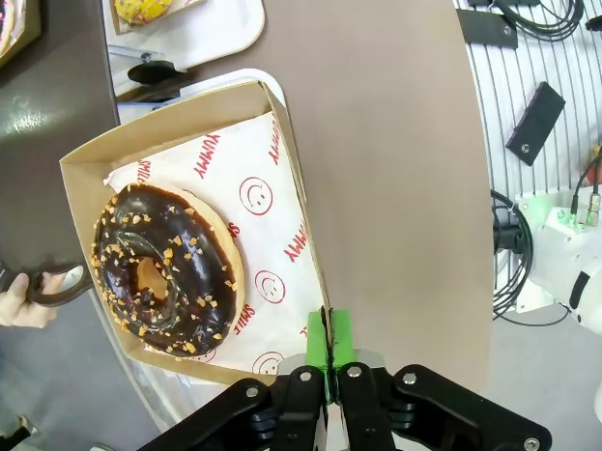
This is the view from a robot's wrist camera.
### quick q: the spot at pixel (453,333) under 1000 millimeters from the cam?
yes

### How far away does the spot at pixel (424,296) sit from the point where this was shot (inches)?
Estimated at 18.7 inches.

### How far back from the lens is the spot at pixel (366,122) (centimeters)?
Roughly 41.6 centimeters.

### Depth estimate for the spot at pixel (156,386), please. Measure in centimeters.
Maybe 35.6 centimeters.

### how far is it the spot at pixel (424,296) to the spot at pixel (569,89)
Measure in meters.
Straight line: 0.483 meters.

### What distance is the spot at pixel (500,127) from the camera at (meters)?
Maybe 0.527 meters.

